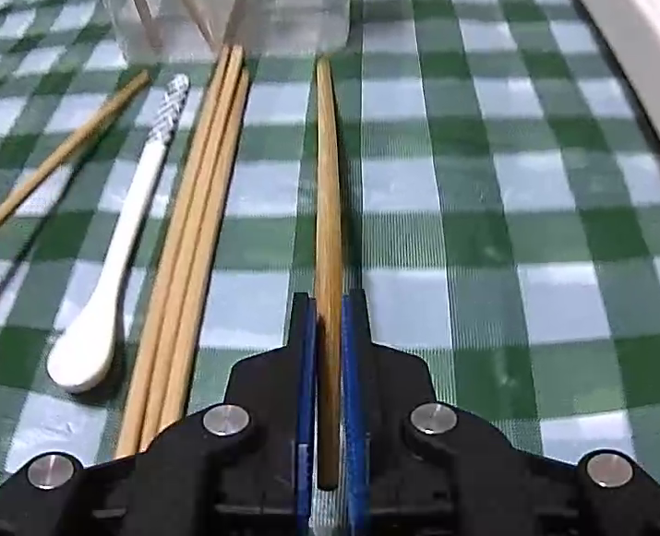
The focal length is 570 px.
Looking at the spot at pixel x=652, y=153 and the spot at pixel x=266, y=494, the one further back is the spot at pixel x=652, y=153.
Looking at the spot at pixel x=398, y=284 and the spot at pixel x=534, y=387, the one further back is the spot at pixel x=398, y=284.
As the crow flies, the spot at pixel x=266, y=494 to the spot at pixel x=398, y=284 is five inches.
